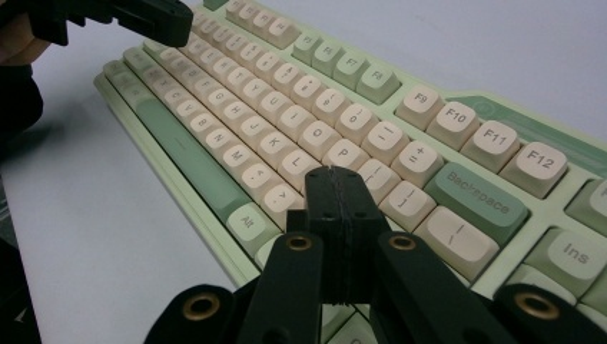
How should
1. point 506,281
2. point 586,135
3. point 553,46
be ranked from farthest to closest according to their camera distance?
point 553,46
point 586,135
point 506,281

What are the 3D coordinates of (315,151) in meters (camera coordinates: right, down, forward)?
(0.007, -0.010, 0.160)

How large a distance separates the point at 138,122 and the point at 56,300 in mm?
113

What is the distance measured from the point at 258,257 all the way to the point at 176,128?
0.103 meters

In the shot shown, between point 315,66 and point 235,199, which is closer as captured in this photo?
point 235,199

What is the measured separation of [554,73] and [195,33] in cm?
25.6

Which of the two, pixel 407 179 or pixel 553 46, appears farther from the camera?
pixel 553 46

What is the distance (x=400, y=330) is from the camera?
0.061m

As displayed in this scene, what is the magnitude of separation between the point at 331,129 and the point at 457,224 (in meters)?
0.074

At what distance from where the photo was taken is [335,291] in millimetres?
74

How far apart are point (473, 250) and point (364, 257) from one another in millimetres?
65

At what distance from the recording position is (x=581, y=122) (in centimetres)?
17.1

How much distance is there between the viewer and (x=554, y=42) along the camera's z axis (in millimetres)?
209

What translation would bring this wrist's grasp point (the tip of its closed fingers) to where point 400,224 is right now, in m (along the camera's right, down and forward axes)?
(0.032, 0.016, 0.020)

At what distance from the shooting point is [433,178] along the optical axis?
0.135m

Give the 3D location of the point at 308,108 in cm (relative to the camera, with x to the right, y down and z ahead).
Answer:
(0.3, -3.6, 17.8)

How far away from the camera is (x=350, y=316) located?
0.115m

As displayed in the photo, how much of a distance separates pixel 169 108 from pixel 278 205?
11.3 centimetres

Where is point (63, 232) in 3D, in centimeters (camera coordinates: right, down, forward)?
(-15.3, 3.9, 19.7)

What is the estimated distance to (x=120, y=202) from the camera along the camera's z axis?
0.202 metres

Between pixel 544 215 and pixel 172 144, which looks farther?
pixel 172 144

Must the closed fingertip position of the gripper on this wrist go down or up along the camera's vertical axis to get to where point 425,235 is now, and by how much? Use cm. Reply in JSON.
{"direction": "down", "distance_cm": 1.9}

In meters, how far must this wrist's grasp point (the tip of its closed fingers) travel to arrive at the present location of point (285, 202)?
0.038

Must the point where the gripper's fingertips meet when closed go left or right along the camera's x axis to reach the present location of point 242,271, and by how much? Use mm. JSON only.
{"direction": "left", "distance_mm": 35}

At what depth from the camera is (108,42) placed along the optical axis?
1.081ft

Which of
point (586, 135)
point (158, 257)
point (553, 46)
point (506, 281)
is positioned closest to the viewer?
point (506, 281)

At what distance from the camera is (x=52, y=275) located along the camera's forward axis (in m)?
0.181
